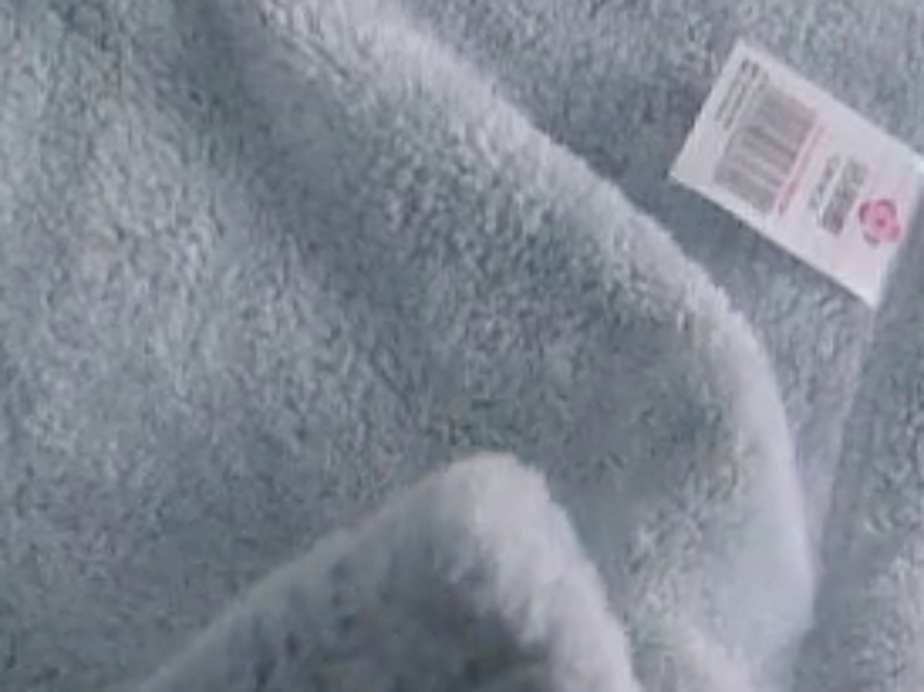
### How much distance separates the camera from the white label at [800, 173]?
It's roughly 31.8 cm from the lens.

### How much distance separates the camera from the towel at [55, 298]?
It's roughly 29.9 cm from the lens.

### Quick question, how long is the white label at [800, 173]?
About 4.6 cm, I think.

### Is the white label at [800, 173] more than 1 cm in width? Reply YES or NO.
YES.

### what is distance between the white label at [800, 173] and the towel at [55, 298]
Roughly 14.0 cm in a straight line.

